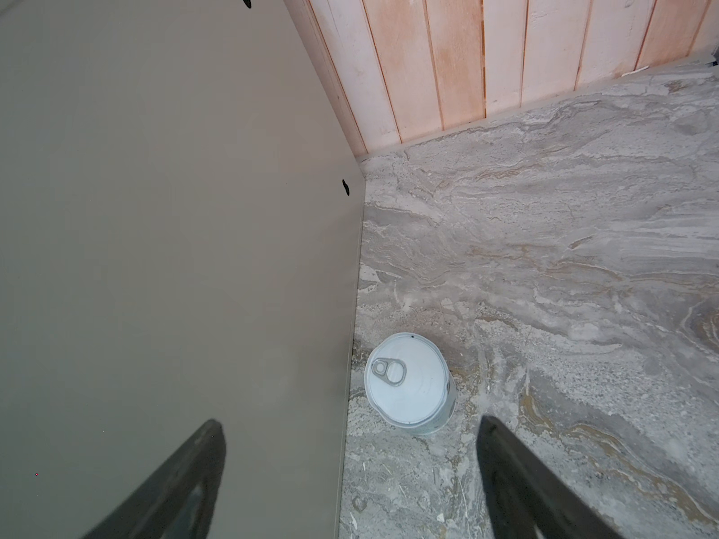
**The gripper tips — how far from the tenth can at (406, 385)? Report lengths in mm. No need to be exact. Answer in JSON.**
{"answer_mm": 183}

